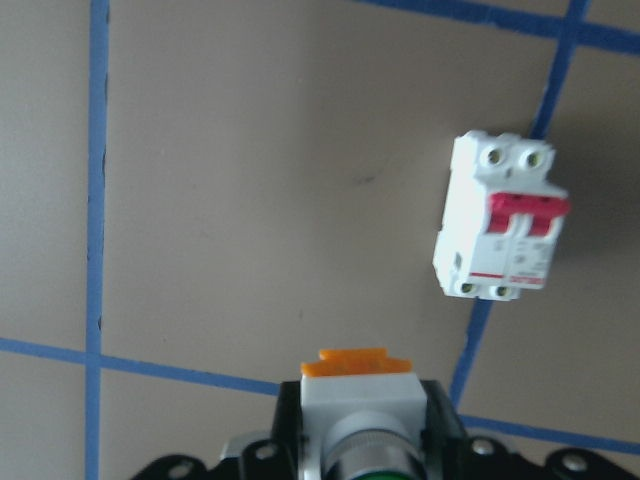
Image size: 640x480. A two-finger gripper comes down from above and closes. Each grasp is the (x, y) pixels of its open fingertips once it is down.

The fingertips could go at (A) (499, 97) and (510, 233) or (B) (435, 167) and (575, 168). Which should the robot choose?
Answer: B

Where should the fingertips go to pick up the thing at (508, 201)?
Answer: [[410, 229], [582, 215]]

